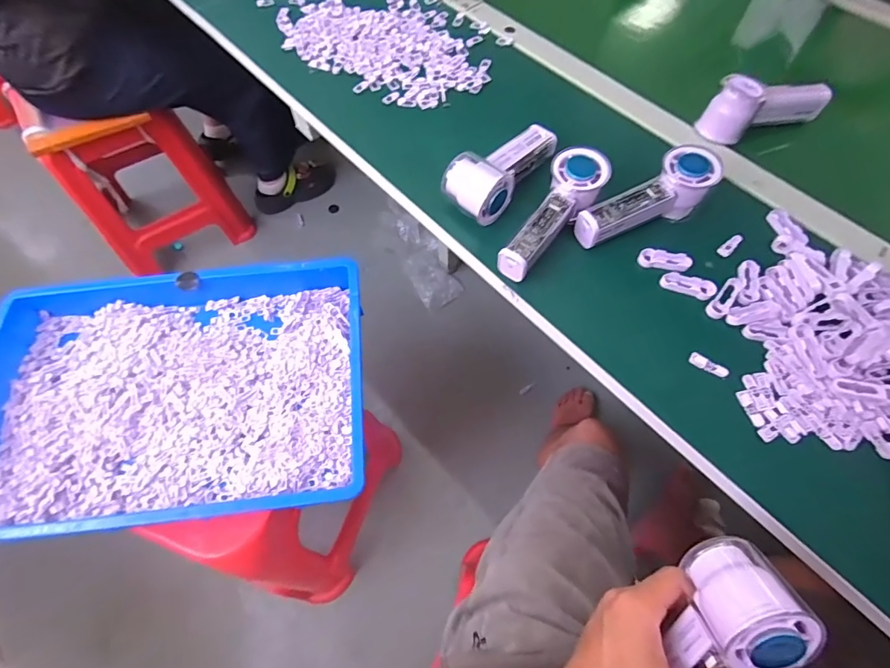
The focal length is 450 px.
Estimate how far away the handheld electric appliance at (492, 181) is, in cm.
51.4
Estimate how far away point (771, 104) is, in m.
0.527
